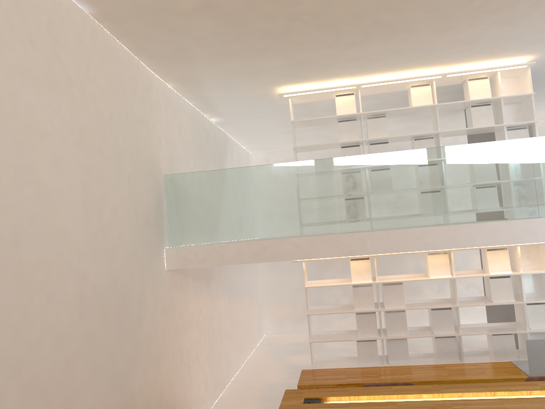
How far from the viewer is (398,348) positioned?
5.67m

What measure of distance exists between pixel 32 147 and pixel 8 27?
704 millimetres

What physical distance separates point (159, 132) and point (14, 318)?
2776mm

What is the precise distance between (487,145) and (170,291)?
3470 mm

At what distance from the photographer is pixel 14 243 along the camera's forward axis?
8.67 ft

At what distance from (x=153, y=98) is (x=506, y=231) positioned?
146 inches

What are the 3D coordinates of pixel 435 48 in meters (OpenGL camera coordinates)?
(1.70, 1.62, -4.91)

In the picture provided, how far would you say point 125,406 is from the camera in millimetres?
3743

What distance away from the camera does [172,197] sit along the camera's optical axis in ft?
16.3

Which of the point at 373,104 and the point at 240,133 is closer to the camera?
the point at 373,104

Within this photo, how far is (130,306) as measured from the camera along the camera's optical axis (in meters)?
3.97

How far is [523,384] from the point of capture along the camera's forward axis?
2517mm

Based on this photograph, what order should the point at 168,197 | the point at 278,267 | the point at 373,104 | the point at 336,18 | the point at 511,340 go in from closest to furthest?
the point at 336,18, the point at 168,197, the point at 511,340, the point at 373,104, the point at 278,267

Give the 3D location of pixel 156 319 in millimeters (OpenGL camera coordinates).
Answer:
(-1100, -1095, -4485)

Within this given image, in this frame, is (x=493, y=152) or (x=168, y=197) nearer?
(x=493, y=152)

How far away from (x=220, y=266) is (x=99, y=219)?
3.45 meters

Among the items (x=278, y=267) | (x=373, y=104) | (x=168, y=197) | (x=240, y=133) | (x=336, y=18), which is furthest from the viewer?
(x=278, y=267)

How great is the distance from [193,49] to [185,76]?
0.68 metres

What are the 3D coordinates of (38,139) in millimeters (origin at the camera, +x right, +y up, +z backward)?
(-1459, 403, -2945)

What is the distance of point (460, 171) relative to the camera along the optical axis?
4.55 m

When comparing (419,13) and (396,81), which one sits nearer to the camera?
(419,13)

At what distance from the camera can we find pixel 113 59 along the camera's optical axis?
13.3 feet

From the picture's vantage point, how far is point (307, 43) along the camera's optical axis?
4.56 meters
